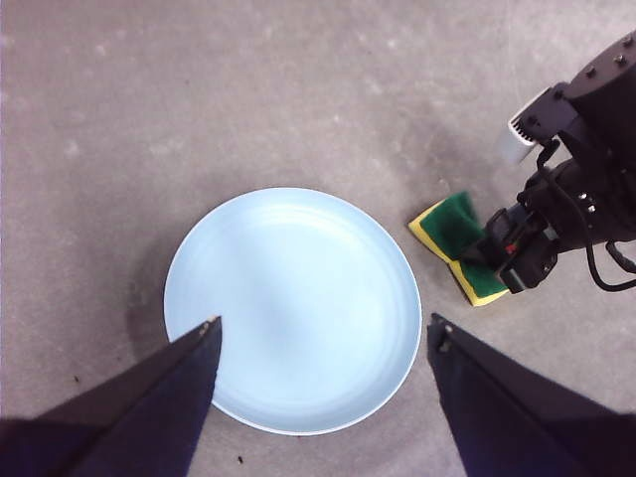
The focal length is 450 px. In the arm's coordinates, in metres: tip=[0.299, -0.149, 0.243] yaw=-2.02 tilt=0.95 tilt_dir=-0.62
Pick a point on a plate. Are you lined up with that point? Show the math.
Plate: at (310, 285)
Spot straight below the gripper: (251, 459)
Offset right in the picture ≈ 0.038 m
Offset up in the picture ≈ 0.134 m
Picture right, in the arm's axes = (cos(yaw), sin(yaw)) = (cos(-2.02), sin(-2.02)) = (-0.434, -0.901)
Picture up, in the arm's axes = (-sin(yaw), cos(yaw)) = (0.901, -0.434)
Move = offset right × picture right + offset up × picture up = 0.038 × (-0.434, -0.901) + 0.134 × (0.901, -0.434) = (0.104, -0.092) m
Target = tip + move = (0.299, -0.149) + (0.104, -0.092) = (0.403, -0.241) m
Length of the move = √(0.104² + (-0.092)²) = 0.139 m
Lined up (within 0.02 m)? 0.139 ≥ 0.02, so no
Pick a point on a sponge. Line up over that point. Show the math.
Sponge: at (447, 228)
Spot straight below the gripper: (251, 459)
Offset right in the picture ≈ 0.162 m
Offset up in the picture ≈ 0.195 m
Picture right, in the arm's axes = (cos(yaw), sin(yaw)) = (cos(-2.02), sin(-2.02)) = (-0.434, -0.901)
Picture up, in the arm's axes = (-sin(yaw), cos(yaw)) = (0.901, -0.434)
Move = offset right × picture right + offset up × picture up = 0.162 × (-0.434, -0.901) + 0.195 × (0.901, -0.434) = (0.105, -0.231) m
Target = tip + move = (0.299, -0.149) + (0.105, -0.231) = (0.404, -0.380) m
Length of the move = √(0.105² + (-0.231)²) = 0.254 m
Lined up to begin with (within 0.02 m)? 0.254 ≥ 0.02, so no
